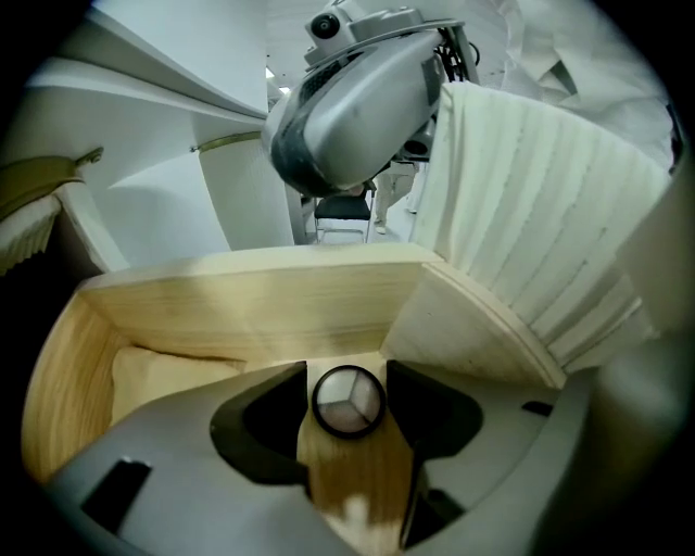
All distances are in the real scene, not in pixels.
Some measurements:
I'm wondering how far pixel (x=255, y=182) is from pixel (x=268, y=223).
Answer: 16.6cm
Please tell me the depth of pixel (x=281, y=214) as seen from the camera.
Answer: 64.5cm
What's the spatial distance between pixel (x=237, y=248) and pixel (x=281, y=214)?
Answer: 23.4cm
